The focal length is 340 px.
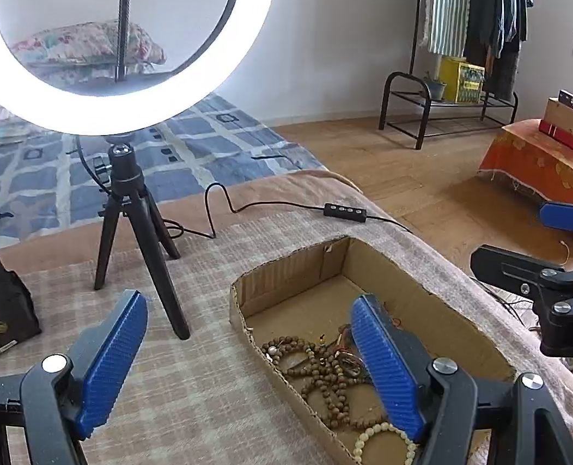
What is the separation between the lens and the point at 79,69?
769mm

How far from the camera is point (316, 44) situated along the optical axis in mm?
1673

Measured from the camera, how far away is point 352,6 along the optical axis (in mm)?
1626

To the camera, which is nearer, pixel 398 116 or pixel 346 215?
pixel 346 215

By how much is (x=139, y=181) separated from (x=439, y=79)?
2.128 m

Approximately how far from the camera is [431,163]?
63.63 inches

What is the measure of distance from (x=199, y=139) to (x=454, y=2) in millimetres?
1798

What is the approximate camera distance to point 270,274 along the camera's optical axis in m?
0.351

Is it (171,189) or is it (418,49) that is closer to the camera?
(171,189)

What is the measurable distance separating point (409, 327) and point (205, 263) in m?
0.264

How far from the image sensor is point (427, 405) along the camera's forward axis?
71 millimetres

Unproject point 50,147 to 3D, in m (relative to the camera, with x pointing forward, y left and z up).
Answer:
(0.732, 0.642, 0.226)

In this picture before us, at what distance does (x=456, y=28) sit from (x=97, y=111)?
215.5 cm

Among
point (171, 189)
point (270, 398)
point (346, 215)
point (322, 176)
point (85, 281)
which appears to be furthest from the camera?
point (322, 176)

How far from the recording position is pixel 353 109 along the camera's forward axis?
205.8 centimetres

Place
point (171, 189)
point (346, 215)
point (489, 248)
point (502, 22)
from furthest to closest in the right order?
point (502, 22) → point (171, 189) → point (346, 215) → point (489, 248)

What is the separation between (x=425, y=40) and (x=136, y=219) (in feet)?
6.160

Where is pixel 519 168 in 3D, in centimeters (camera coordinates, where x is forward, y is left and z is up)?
(130.7, -113.3, 27.6)

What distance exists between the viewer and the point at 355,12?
5.439ft

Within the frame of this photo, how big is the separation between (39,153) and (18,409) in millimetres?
900

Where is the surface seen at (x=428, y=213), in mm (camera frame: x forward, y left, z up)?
(1214, -552, 67)

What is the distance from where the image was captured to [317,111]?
193.3 cm

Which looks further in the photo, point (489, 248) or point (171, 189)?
point (171, 189)
